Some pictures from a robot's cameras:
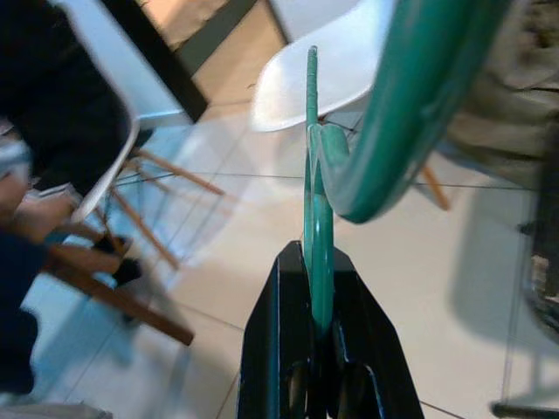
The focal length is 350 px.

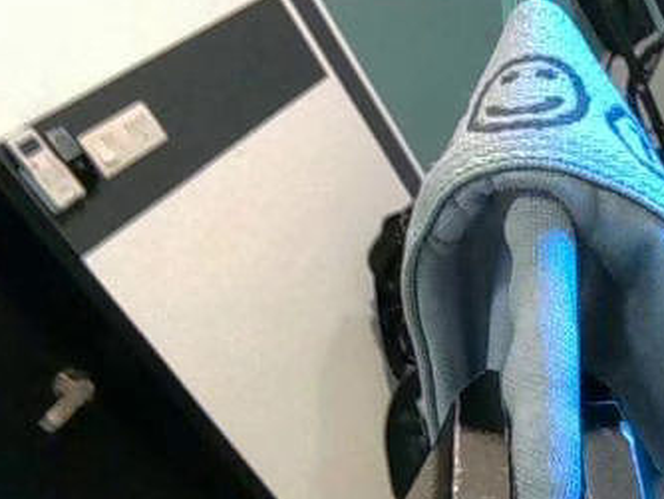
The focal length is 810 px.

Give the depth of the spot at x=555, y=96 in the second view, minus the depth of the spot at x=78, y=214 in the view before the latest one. -96.4 cm
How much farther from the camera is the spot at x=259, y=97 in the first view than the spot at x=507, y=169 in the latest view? 75.4 cm
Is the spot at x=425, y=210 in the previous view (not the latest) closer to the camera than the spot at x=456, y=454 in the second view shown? No
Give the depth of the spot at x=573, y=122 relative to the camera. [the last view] 10.2 cm
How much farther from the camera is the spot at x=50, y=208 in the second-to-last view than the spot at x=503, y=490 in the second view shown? 87.5 cm
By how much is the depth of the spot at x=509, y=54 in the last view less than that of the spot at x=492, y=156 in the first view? 67.6 cm
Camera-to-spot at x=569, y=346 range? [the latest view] 8.5 cm
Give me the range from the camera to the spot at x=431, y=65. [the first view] 5.2 cm
